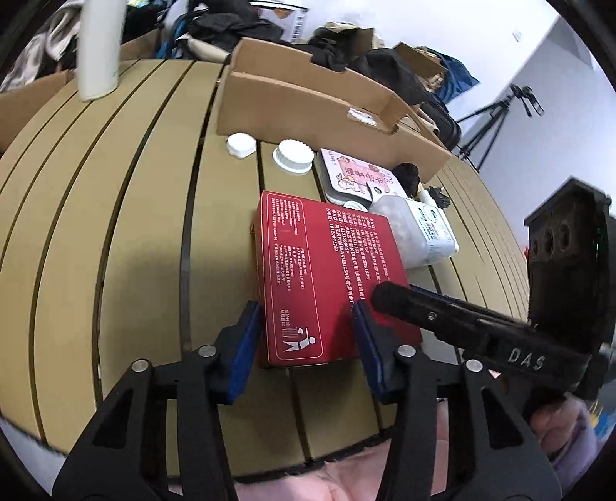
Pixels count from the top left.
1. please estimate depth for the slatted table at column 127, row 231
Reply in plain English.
The distance from the camera to the slatted table at column 127, row 231 comes out to 0.126 meters.
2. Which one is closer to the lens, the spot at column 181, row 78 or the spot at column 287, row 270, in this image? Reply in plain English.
Between the spot at column 181, row 78 and the spot at column 287, row 270, the one more in the foreground is the spot at column 287, row 270.
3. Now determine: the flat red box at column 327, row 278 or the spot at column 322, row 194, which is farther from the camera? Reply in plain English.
Of the flat red box at column 327, row 278 and the spot at column 322, row 194, the more distant from the viewpoint is the spot at column 322, row 194.
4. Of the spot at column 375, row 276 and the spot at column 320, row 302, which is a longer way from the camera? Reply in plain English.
Of the spot at column 375, row 276 and the spot at column 320, row 302, the one with the larger depth is the spot at column 375, row 276.
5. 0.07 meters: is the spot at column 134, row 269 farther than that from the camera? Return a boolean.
True
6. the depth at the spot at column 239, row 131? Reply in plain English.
Seen from the camera, the spot at column 239, row 131 lies at a depth of 0.211 meters.
